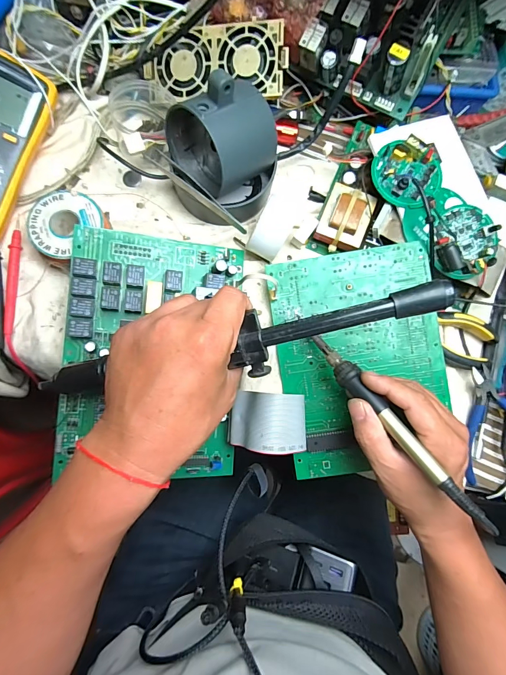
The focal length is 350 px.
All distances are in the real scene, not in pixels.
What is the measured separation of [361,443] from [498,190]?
31.5 centimetres

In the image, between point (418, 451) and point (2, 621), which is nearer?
point (2, 621)

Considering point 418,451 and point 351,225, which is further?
point 351,225

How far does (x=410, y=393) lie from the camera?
27.5cm

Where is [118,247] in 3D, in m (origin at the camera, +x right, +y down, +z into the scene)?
(-0.125, -0.083, 0.322)

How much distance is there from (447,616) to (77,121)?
586 mm

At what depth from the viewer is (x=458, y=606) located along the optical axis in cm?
28.2

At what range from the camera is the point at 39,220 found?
1.061 feet

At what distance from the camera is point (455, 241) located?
0.337 metres

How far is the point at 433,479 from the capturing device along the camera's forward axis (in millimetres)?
259

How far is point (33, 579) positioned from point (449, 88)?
554 mm

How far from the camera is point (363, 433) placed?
0.282 metres

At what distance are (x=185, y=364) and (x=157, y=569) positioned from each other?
1.080 ft

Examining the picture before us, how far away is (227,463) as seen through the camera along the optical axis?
0.345 metres

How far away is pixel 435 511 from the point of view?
0.921 ft

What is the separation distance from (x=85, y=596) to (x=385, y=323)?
0.321 meters

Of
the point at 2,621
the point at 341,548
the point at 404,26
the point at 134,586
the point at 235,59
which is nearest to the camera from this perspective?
the point at 2,621

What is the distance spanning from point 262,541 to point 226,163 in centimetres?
37.5

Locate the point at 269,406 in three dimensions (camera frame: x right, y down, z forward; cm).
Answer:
(1.4, 6.2, 30.9)

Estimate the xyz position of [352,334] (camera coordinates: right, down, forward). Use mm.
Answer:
(99, -3, 346)

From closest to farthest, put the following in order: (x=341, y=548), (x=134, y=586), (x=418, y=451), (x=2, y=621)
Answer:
(x=2, y=621) → (x=418, y=451) → (x=134, y=586) → (x=341, y=548)

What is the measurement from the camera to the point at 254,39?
34.0 cm

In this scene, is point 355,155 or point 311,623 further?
point 355,155
